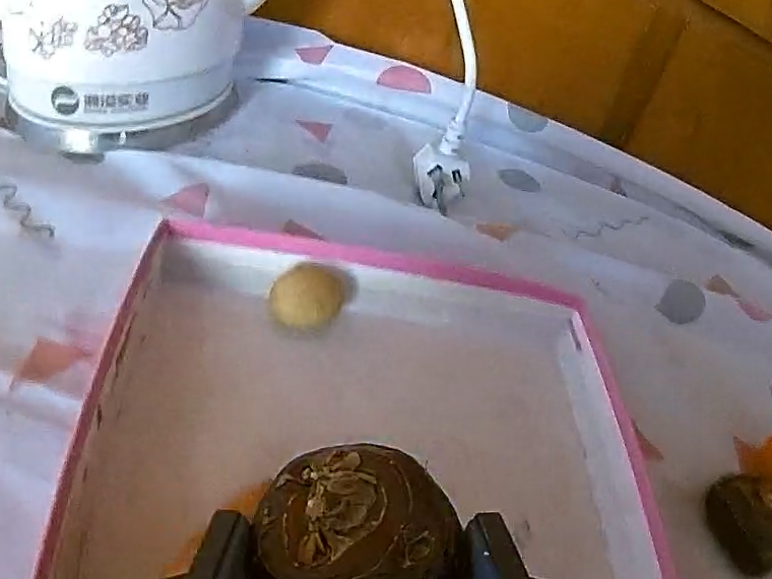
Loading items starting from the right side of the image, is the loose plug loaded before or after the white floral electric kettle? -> before
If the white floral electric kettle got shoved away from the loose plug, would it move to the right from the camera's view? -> no
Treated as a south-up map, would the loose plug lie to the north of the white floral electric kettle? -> yes
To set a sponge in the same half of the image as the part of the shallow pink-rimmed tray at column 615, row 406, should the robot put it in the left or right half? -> right
